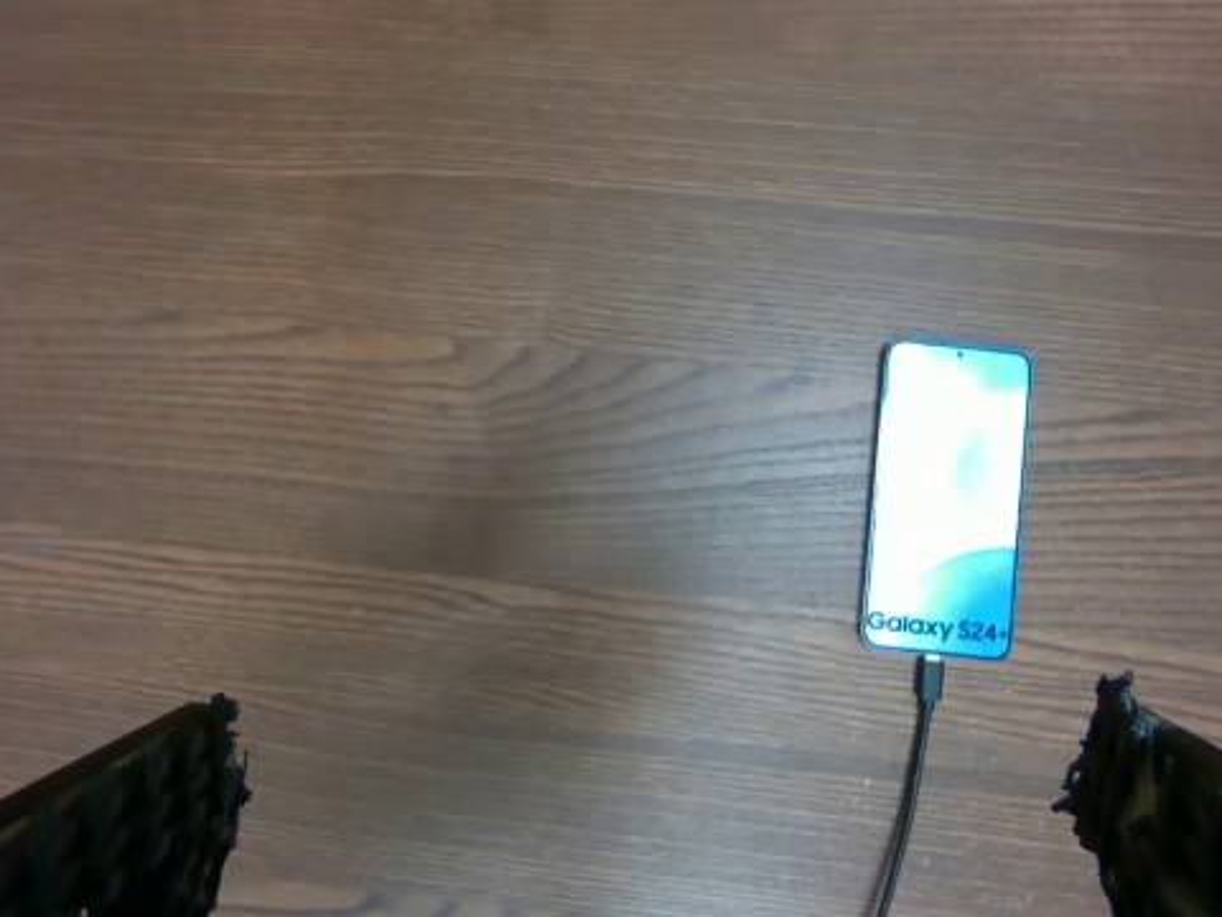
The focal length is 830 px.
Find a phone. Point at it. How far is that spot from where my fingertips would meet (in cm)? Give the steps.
Where the fingertips would meet: pixel (625, 753), depth ~ 9.5 cm
Phone: pixel (955, 385), depth ~ 42.2 cm
Forward = object depth - fingertip depth = 42.2 - 9.5 = 32.7 cm
Right of the fingertips ~ 16.5 cm
Down from the fingertips ~ -7.2 cm
Total distance = sqrt(forward**2 + right**2 + down**2) = sqrt(32.7**2 + 16.5**2 + (-7.2)**2) = 37.3 cm
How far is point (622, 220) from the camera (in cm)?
43.9
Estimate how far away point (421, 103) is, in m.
0.445
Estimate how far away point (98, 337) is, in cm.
43.7
